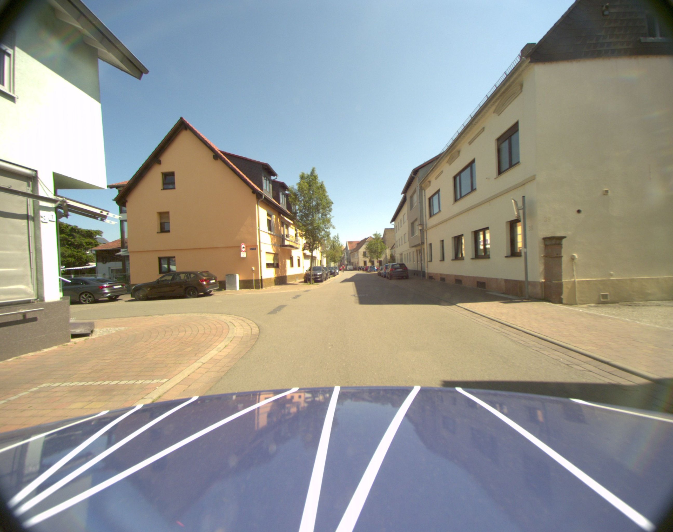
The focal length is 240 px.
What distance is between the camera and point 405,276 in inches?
728

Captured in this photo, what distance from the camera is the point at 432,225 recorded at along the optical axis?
1835 cm

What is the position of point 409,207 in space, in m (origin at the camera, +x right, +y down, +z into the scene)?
(7.68, -6.59, 25.53)

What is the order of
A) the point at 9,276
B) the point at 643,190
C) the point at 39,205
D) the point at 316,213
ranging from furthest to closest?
1. the point at 316,213
2. the point at 643,190
3. the point at 39,205
4. the point at 9,276

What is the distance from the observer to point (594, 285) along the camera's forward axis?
25.9 feet

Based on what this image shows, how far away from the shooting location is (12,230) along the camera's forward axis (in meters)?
4.42

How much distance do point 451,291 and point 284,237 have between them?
16666 millimetres

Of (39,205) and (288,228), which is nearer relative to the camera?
(39,205)

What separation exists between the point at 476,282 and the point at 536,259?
2986 mm

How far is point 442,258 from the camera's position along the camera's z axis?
16.8m

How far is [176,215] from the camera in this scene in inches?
640

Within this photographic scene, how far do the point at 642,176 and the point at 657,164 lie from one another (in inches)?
23.8

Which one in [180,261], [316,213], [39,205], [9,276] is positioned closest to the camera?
[9,276]

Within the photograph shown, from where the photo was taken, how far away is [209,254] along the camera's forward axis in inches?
640

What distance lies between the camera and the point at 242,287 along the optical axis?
1608cm

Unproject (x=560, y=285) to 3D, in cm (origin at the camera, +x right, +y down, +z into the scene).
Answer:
(720, 53, 763)

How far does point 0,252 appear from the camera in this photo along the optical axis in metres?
4.24

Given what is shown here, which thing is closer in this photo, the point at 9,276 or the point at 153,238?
the point at 9,276

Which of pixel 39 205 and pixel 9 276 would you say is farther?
pixel 39 205

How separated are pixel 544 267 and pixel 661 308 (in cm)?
294

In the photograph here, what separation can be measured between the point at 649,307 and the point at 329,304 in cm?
846

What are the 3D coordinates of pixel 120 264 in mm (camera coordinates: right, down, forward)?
(-22895, -489, 24871)

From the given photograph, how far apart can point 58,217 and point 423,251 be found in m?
23.4
